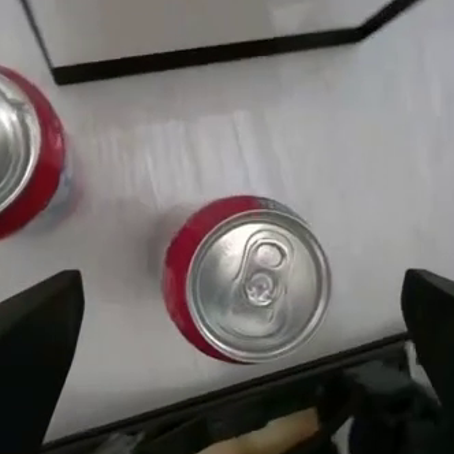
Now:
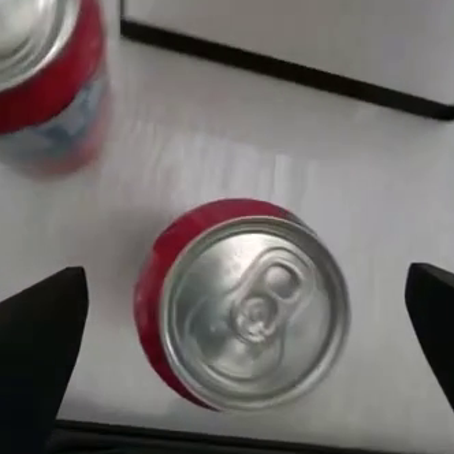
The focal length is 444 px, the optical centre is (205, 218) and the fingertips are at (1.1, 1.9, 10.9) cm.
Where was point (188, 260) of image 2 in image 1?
[199, 267]
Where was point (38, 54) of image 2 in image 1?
[22, 163]
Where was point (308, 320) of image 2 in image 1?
[303, 273]
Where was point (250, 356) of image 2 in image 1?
[268, 316]
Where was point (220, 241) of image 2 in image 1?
[216, 242]
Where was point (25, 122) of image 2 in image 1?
[31, 215]
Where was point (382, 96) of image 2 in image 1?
[294, 43]
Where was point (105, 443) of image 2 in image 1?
[187, 416]
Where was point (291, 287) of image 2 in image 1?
[279, 256]
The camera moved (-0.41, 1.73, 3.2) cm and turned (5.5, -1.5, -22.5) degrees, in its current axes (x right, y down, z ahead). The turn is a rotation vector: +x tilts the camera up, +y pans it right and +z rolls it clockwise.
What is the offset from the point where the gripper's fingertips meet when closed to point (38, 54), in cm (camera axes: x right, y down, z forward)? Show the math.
In image 1: (22, 163)
Lens distortion: small
Corrected for the turn = (22, 163) rotated by (-5.5, 1.5, 22.5) degrees = (64, 143)
Disparity in y = 143 - 54 = 89 px
Pixels from centre = 143 - 218 = -75 px
Depth = (focal length * move down - pixels from centre * move ahead) / disparity = (444 * 1.73 - (-75) * 3.2) / 89 = (768.12 - (-240)) / 89 = 1008.12 / 89 = 11.3 cm
Right of the camera = (x - centre x) * depth / focal length = (38 - 205) * 11.3 / 444 = -4.3 cm
Down from the camera = (y - centre y) * depth / focal length = (54 - 218) * 11.3 / 444 = -4.2 cm
Offset = (right, down, depth) - fingertips = (-4.3, -4.2, 11.3) - (1.1, 1.9, 10.9) = (-5.4, -6.1, 0.4) cm
Between the fingers? no
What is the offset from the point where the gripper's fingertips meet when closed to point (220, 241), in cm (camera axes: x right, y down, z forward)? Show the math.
In image 1: (216, 242)
Lens distortion: small
Corrected for the turn = (216, 242) rotated by (-5.5, 1.5, 22.5) degrees = (209, 289)
Disparity in y = 289 - 241 = 48 px
Pixels from centre = 289 - 218 = 71 px
Depth = (focal length * move down - pixels from centre * move ahead) / disparity = (444 * 1.73 - 71 * 3.2) / 48 = (768.12 - 227.2) / 48 = 540.92 / 48 = 11.3 cm
Right of the camera = (x - centre x) * depth / focal length = (220 - 205) * 11.3 / 444 = 0.4 cm
Down from the camera = (y - centre y) * depth / focal length = (241 - 218) * 11.3 / 444 = 0.6 cm
Offset = (right, down, depth) - fingertips = (0.4, 0.6, 11.3) - (1.1, 1.9, 10.9) = (-0.7, -1.3, 0.4) cm
Between the fingers? maybe
